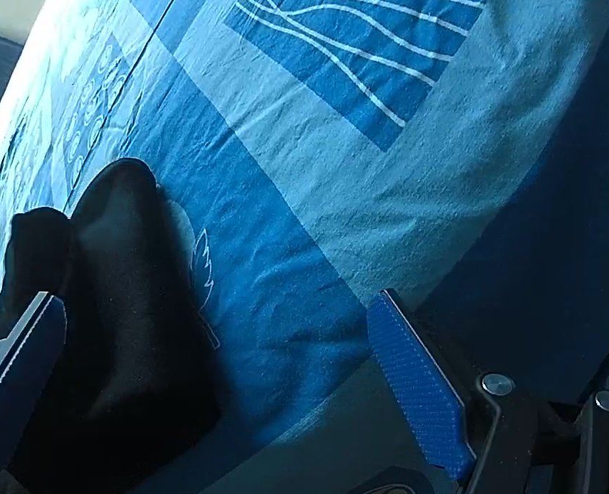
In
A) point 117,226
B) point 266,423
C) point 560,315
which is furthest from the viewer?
point 117,226

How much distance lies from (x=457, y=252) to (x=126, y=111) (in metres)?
0.288

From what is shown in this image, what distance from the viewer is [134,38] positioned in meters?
0.353

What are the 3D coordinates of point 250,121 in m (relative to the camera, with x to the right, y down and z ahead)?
(-0.025, -0.060, 0.202)

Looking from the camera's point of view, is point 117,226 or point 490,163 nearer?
point 490,163

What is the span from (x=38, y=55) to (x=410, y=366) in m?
1.154

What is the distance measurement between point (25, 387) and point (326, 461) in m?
0.106

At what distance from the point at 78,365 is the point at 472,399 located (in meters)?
0.180

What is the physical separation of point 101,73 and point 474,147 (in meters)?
0.412

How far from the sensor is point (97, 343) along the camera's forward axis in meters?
0.189

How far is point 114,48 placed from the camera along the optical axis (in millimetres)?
389

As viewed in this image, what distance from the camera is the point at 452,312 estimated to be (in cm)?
12.7

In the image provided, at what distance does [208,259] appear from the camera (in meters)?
0.204

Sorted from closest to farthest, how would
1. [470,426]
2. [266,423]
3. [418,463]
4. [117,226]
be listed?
1. [470,426]
2. [418,463]
3. [266,423]
4. [117,226]

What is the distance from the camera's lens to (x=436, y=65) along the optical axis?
137mm

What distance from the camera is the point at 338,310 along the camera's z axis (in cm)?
15.0

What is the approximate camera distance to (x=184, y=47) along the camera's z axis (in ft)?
0.881

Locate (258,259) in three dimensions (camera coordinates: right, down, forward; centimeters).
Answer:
(-1.9, 0.5, 18.0)

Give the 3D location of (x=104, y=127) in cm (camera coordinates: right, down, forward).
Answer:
(-17.7, -10.5, 34.8)

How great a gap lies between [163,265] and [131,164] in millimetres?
76

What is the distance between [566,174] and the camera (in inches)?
4.22

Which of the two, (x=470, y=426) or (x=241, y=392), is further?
(x=241, y=392)
